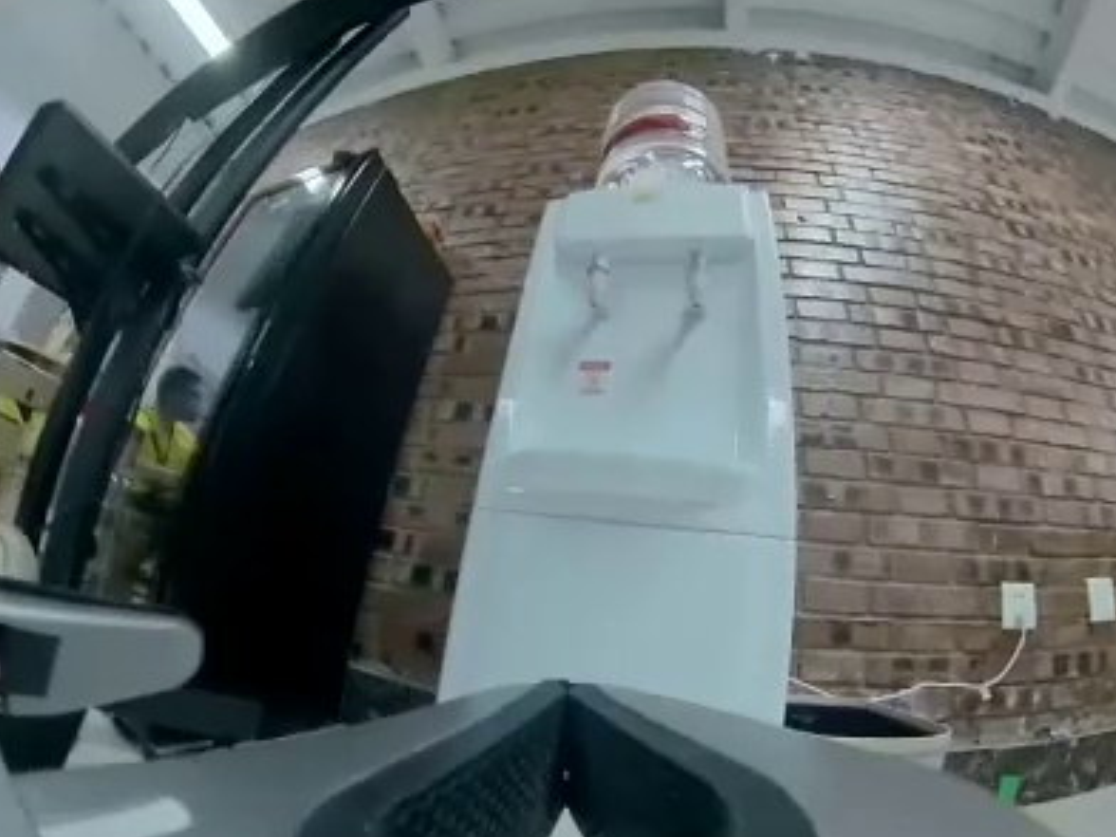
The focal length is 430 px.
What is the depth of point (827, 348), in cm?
78.9
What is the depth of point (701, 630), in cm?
32.3
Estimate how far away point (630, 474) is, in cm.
36.1
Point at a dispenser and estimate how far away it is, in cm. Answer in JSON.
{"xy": [639, 471], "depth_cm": 35.8}
